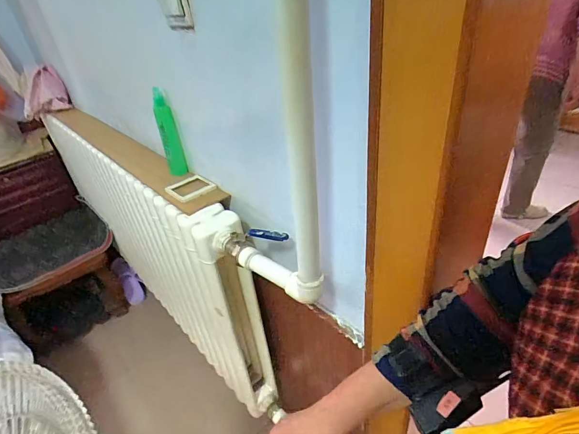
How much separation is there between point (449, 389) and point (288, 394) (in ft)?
2.489

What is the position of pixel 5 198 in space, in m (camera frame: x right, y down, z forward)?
(-1.186, -0.075, 1.474)

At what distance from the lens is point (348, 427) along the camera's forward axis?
1.225 feet

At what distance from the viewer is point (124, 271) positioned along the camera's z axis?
5.398 ft

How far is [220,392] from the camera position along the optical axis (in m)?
1.387

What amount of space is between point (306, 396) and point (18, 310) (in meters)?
1.136

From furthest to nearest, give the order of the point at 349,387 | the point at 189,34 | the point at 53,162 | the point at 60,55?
the point at 53,162 > the point at 60,55 > the point at 189,34 > the point at 349,387

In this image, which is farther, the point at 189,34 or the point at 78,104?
the point at 78,104

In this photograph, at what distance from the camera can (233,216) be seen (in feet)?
2.287

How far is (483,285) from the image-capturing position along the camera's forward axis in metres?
0.366

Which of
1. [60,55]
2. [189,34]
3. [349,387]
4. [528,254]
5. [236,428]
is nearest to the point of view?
[528,254]

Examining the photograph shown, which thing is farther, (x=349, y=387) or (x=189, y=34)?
(x=189, y=34)

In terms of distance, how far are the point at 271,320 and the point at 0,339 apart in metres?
0.850

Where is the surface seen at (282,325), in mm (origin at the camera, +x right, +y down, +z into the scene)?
(-19, 280, 915)

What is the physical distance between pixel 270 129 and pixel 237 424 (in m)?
1.246

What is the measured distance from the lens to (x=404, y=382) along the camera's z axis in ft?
1.213

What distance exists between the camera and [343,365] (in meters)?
0.990

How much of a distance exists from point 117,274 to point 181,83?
127.1 centimetres

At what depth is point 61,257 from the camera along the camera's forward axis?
154.0cm

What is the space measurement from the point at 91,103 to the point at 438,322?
1312 mm

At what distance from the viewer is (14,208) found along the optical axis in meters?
1.454

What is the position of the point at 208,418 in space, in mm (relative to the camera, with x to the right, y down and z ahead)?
(-309, 766, 1345)

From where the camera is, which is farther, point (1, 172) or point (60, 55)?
point (1, 172)
